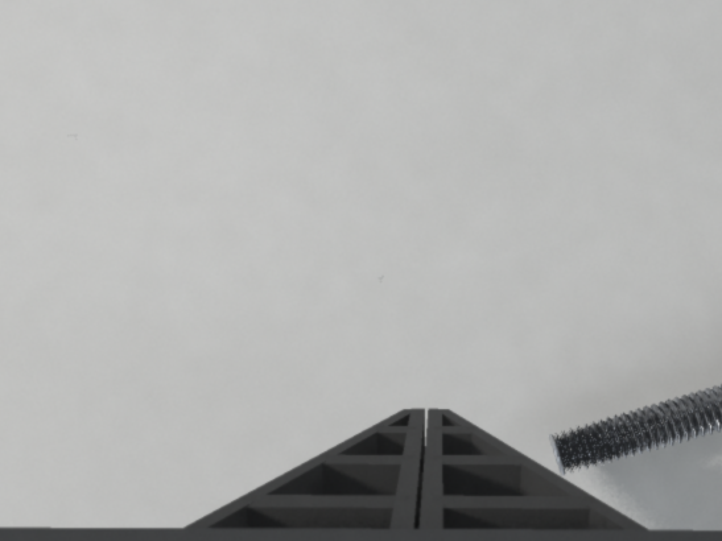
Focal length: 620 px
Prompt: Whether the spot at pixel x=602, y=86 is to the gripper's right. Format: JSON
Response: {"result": true}

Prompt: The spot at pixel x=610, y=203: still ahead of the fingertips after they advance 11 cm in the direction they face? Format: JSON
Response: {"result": false}

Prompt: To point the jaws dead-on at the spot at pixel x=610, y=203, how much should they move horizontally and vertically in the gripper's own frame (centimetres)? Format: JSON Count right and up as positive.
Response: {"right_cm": 4.8, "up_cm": 4.4}

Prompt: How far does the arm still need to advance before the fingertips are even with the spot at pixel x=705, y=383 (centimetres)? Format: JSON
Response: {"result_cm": 4.2}

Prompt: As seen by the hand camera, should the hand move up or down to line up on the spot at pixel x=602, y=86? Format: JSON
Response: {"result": "up"}

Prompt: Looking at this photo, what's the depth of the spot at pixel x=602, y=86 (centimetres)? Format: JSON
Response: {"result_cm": 15.4}

